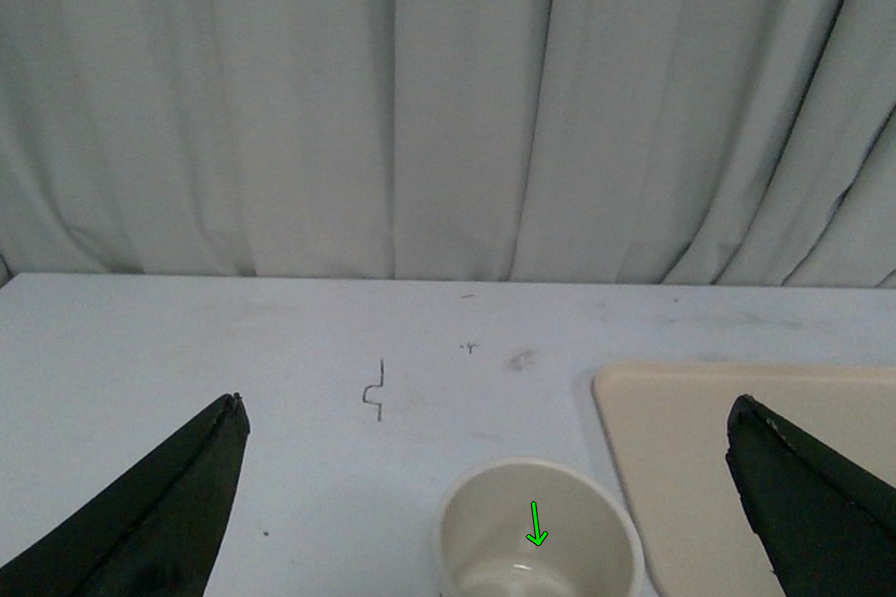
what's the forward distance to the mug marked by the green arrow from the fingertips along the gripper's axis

14.2 centimetres.

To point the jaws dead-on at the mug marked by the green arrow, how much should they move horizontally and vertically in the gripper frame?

Right by 6.0 centimetres and down by 23.8 centimetres.

